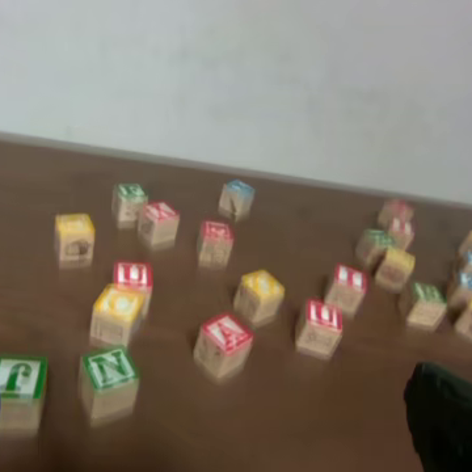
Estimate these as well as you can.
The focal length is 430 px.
(1) Teleop check — nudging the hand 200 millimetres forward, would it still be short of the green-edged block @ x=19, y=369? Answer in JSON.
Solution: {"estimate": false}
(2) Teleop check — nudging the hand 100 millimetres forward, would it still be short of the yellow-faced cube @ x=74, y=224? Answer in JSON.
Solution: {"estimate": true}
(3) State the lateral offset of the green-edged block @ x=19, y=369 with respect to the gripper tips. Use mm. Answer in JSON. Positive means right.
Solution: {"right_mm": -105}
(4) Is the yellow-faced cube @ x=74, y=224 left or right of the gripper, and by how much? Use mm. Answer in JSON. Count right as positive.
Solution: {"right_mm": -111}
